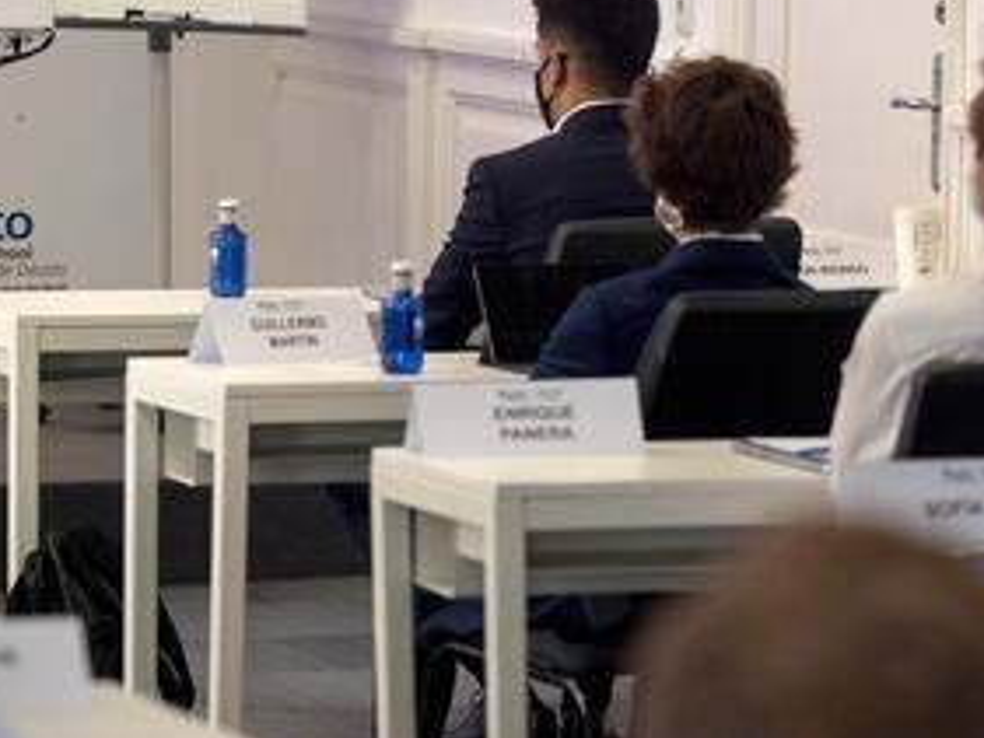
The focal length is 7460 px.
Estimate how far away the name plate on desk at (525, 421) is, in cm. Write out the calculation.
Edges: (408, 417), (642, 417)
Physical size ≈ 31.3 cm
Apparent size = 642 - 408 = 234 px
Distance from the camera = focal length · physical size / apparent size = 7460 · 31.3 / 234 = 997.9 cm
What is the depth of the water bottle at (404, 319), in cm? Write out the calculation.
Edges: (401, 262), (401, 376)
Physical size ≈ 18.1 cm
Apparent size = 376 - 262 = 114 px
Distance from the camera = focal length · physical size / apparent size = 7460 · 18.1 / 114 = 1184.4 cm
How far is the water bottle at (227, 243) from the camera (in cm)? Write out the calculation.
Edges: (227, 199), (227, 300)
Physical size ≈ 17.9 cm
Apparent size = 300 - 199 = 101 px
Distance from the camera = focal length · physical size / apparent size = 7460 · 17.9 / 101 = 1322.1 cm
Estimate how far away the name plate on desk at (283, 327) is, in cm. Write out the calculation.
Edges: (194, 331), (374, 327)
Physical size ≈ 29.0 cm
Apparent size = √((374 - 194)² + (331 - 327)²) = 180 px
Distance from the camera = focal length · physical size / apparent size = 7460 · 29.0 / 180 = 1201.9 cm
